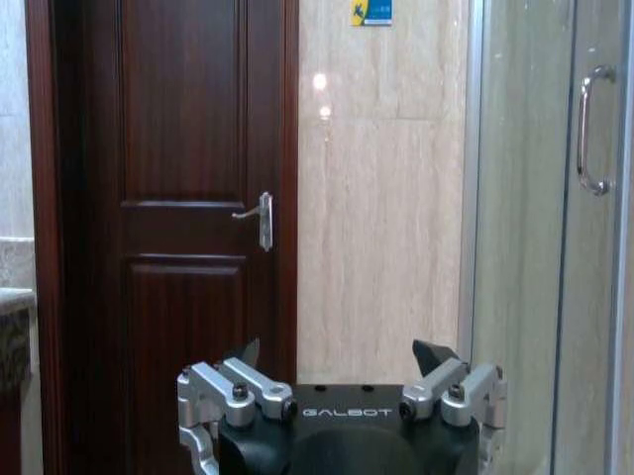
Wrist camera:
The estimated depth of the door handle seen at [262, 218] from the camera is one thousand seventy millimetres.
The distance of the door handle seen at [262, 218] from the surface at [155, 148] is about four hundred five millimetres.
From where the picture was taken, the surface at [155, 148] is about one thousand seventy-seven millimetres away.
The distance from the camera to the surface at [176, 187] comes out to one thousand eighty-two millimetres.
From the camera's viewpoint, the farther of the surface at [404, 410] and the surface at [120, 137] is the surface at [120, 137].
Depth comparison of the surface at [603, 353] and the surface at [116, 234]: the farther is the surface at [116, 234].
In the real scene, the surface at [116, 234] and the surface at [176, 187] are separated by two hundred forty-four millimetres, point to point.
The surface at [172, 348] sits one thousand one hundred eleven millimetres from the camera.
